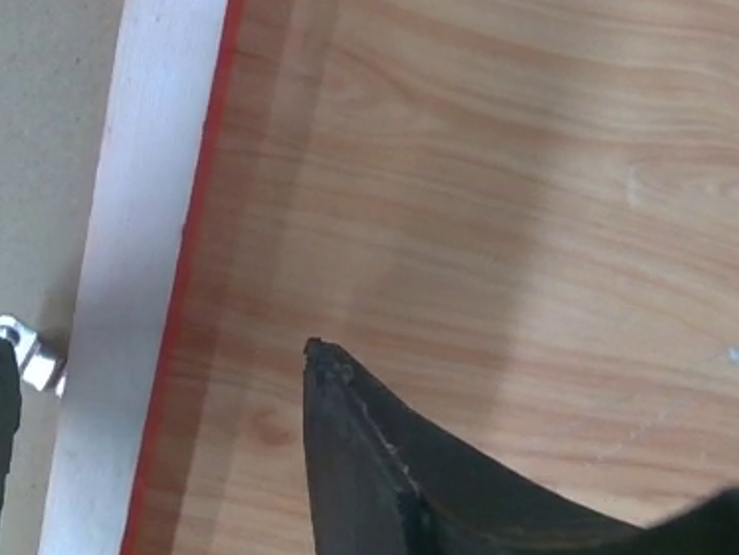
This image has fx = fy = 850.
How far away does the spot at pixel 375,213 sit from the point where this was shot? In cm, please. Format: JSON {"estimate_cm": 15.4}
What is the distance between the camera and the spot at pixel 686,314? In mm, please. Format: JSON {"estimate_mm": 160}
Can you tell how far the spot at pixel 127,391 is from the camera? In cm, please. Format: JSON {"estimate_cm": 14.7}
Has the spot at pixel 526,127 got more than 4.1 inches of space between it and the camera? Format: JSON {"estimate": true}
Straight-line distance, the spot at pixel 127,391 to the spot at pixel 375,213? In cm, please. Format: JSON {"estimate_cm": 5.4}
